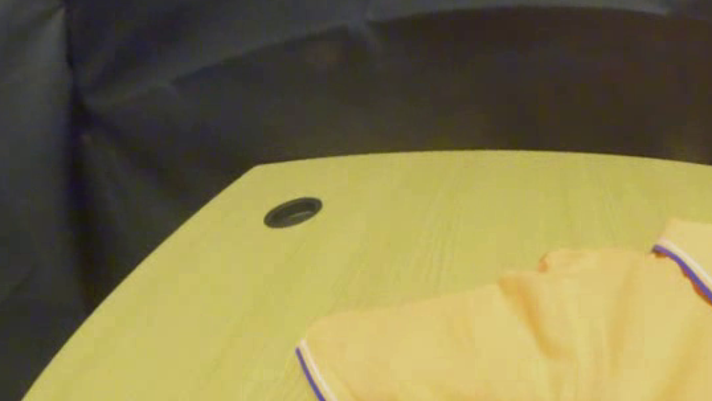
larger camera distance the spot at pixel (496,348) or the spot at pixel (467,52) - the spot at pixel (467,52)
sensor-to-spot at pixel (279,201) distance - 0.437 meters
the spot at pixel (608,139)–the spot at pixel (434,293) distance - 0.313 meters
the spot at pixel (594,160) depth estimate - 0.401 meters
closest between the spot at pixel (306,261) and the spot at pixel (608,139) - the spot at pixel (306,261)
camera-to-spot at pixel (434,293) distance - 0.241 meters
